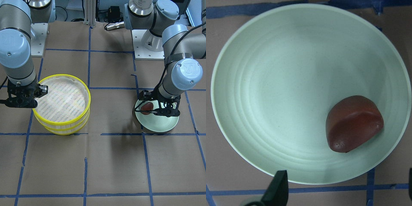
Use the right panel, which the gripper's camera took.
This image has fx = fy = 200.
**how far do my fingers have to go to hit the reddish-brown bun @ [354, 124], each way
1) 0.4 inches to the right, 1.3 inches down, 1.5 inches forward
2) 0.4 inches to the right, 1.3 inches up, 1.5 inches forward**
2)

**how far do my fingers have to go to hit the pale green plate @ [258, 86], each way
1) 3.6 inches to the right, 2.7 inches down, 2.4 inches forward
2) 3.6 inches to the right, 2.7 inches up, 2.4 inches forward
3) 3.6 inches to the left, 2.7 inches down, 2.4 inches forward
4) 3.6 inches to the left, 2.7 inches up, 2.4 inches forward**
4)

